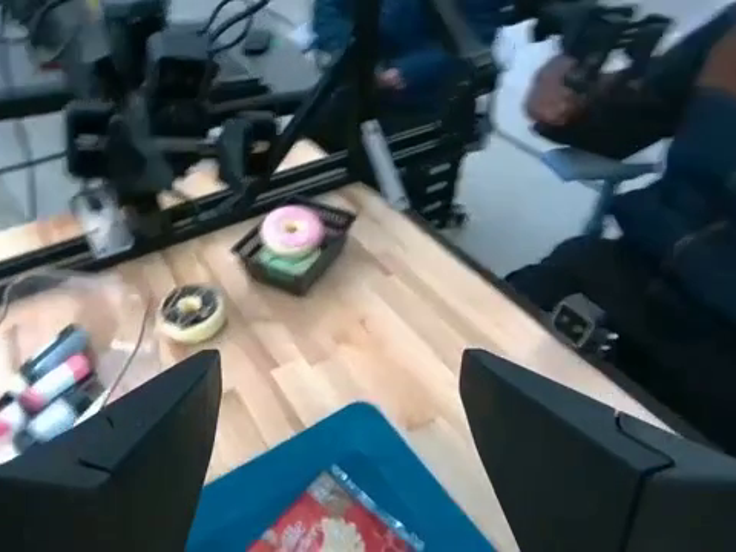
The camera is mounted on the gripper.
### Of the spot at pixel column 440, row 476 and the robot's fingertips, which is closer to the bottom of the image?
the spot at pixel column 440, row 476

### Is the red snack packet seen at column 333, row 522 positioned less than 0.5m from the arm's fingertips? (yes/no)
yes

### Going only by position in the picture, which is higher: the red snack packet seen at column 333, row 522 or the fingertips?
the fingertips

